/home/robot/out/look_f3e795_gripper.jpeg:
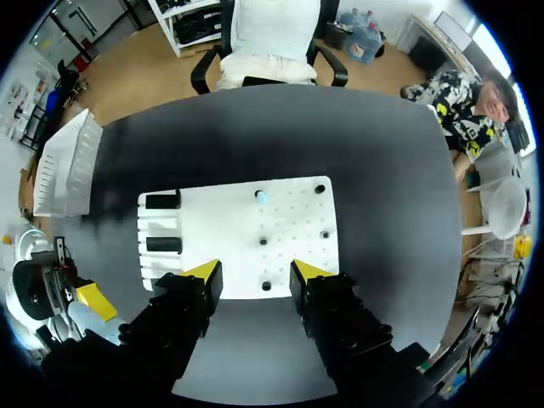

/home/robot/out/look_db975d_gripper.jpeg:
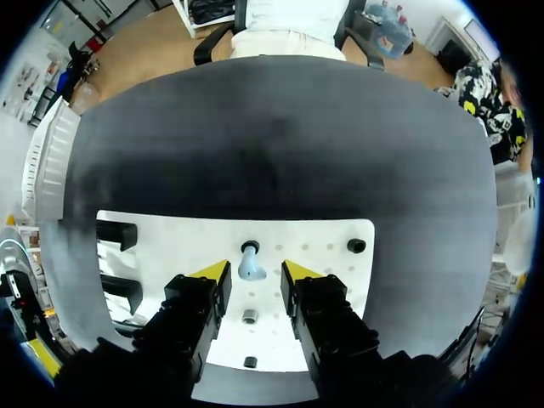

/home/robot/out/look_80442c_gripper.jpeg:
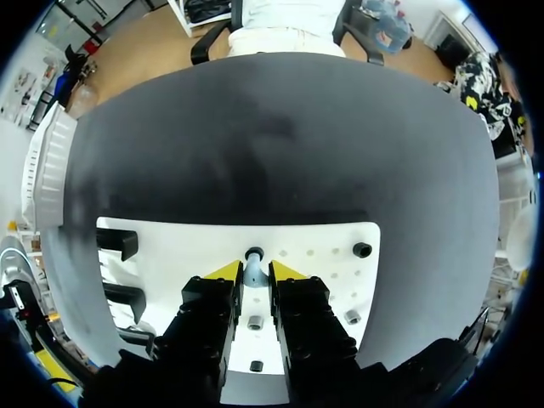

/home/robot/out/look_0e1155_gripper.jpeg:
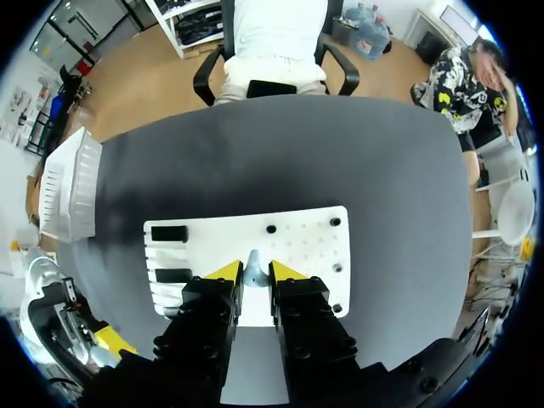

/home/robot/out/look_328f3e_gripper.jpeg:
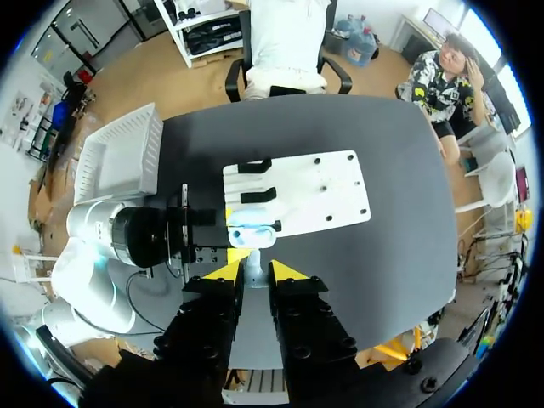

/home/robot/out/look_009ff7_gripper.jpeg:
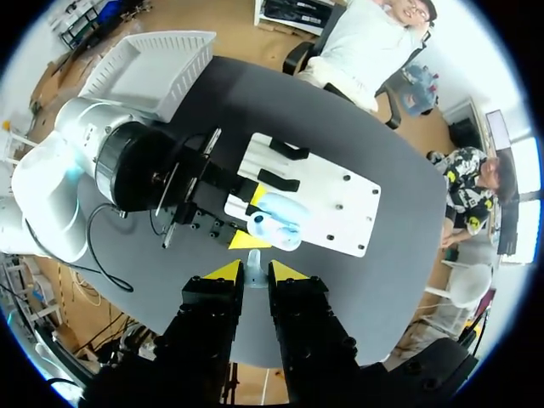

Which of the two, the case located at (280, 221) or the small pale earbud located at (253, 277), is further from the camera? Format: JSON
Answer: {"estimate": "case"}
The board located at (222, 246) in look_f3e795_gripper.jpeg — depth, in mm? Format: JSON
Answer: {"estimate_mm": 228}
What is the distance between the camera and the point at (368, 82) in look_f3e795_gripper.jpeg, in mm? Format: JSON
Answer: {"estimate_mm": 1140}
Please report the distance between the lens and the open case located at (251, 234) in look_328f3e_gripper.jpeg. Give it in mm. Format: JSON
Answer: {"estimate_mm": 186}
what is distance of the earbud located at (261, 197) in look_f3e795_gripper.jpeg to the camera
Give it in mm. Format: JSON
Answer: {"estimate_mm": 229}
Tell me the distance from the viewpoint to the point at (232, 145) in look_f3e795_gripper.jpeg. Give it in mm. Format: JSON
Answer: {"estimate_mm": 261}
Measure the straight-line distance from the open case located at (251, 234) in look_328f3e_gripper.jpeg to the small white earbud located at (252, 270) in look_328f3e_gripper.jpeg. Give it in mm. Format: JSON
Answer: {"estimate_mm": 90}
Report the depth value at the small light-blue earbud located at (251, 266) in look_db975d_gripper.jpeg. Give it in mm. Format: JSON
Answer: {"estimate_mm": 101}
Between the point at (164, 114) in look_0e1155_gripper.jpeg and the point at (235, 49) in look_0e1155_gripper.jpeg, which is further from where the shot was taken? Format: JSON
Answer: {"estimate": "point at (164, 114) in look_0e1155_gripper.jpeg"}
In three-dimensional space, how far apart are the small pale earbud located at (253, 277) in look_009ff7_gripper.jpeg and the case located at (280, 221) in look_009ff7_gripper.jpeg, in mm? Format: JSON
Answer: {"estimate_mm": 64}
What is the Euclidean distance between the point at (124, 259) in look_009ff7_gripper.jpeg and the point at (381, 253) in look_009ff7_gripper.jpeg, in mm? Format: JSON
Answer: {"estimate_mm": 565}
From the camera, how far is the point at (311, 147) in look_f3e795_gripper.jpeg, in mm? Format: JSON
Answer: {"estimate_mm": 255}
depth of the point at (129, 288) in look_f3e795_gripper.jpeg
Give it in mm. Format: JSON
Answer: {"estimate_mm": 227}
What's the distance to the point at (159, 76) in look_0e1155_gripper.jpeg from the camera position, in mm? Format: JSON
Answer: {"estimate_mm": 1259}
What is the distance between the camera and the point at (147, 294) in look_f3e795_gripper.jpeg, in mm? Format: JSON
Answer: {"estimate_mm": 225}
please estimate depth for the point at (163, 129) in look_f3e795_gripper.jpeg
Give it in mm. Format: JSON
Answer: {"estimate_mm": 275}
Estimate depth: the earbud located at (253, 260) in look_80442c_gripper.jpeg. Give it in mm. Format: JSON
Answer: {"estimate_mm": 100}
